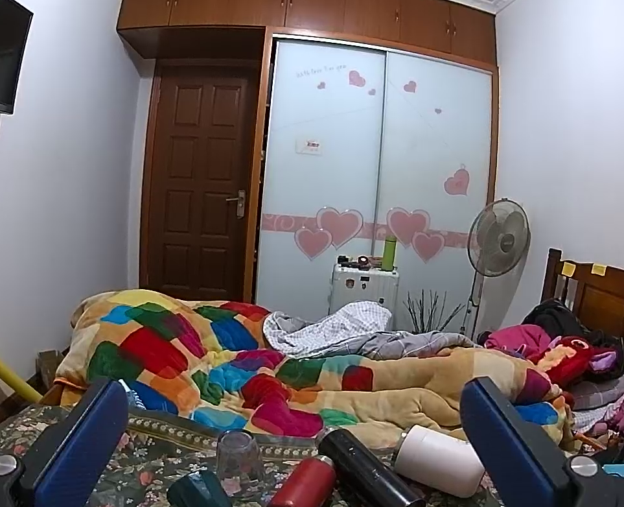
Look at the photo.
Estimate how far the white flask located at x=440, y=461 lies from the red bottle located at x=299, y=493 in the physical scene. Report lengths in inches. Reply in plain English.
The estimated distance from the white flask located at x=440, y=461 to the red bottle located at x=299, y=493 is 8.2 inches.
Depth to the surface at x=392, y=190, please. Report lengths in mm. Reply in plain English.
The z-distance from the camera to the surface at x=392, y=190 is 2412 millimeters.
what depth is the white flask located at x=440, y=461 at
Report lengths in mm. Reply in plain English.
The white flask located at x=440, y=461 lies at roughly 491 millimeters from the camera.
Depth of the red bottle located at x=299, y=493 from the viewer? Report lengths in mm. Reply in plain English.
The z-distance from the camera to the red bottle located at x=299, y=493 is 431 millimeters.
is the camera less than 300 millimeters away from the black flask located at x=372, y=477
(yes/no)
No.
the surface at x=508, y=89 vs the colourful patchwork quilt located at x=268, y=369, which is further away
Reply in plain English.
Seen from the camera, of the surface at x=508, y=89 and the colourful patchwork quilt located at x=268, y=369 the further one is the surface at x=508, y=89.
